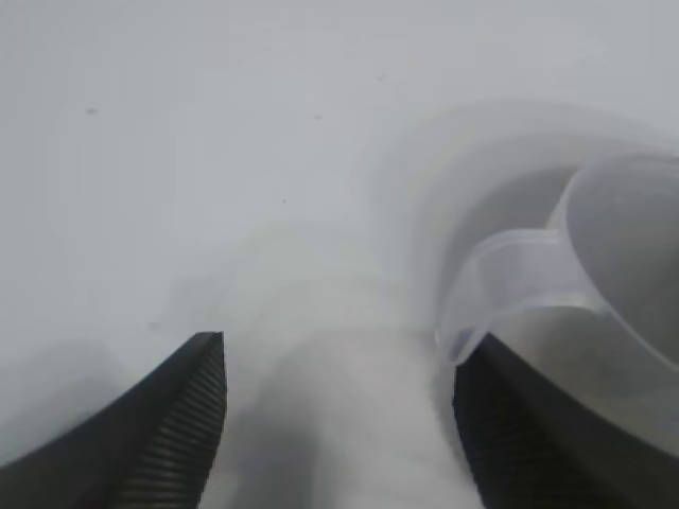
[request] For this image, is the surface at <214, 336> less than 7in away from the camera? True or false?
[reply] True.
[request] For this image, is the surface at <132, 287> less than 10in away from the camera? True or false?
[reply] True.
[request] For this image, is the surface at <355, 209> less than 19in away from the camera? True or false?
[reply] True.
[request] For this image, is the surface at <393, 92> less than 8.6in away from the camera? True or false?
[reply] False.
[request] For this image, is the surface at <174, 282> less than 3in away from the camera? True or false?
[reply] False.
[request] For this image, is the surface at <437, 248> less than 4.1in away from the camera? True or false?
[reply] False.
